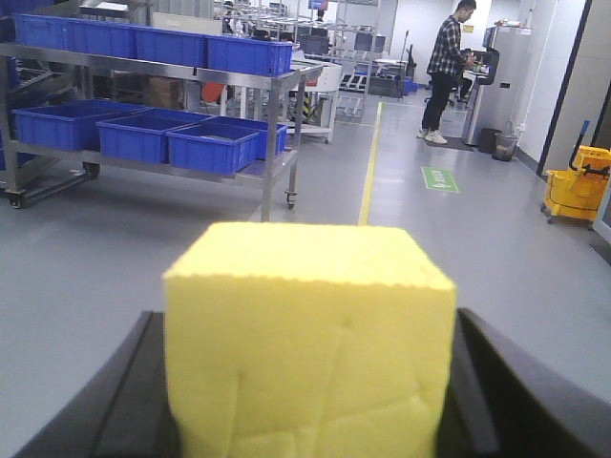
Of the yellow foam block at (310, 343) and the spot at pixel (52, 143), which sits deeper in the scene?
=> The spot at pixel (52, 143).
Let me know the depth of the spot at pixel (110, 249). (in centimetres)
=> 237.3 centimetres.
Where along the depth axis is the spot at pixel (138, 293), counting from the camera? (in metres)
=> 2.029 metres.
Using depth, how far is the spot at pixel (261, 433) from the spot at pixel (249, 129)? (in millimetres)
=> 2687 millimetres.
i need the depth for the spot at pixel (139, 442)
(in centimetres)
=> 6.9 centimetres.
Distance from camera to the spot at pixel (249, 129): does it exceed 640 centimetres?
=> Nope.
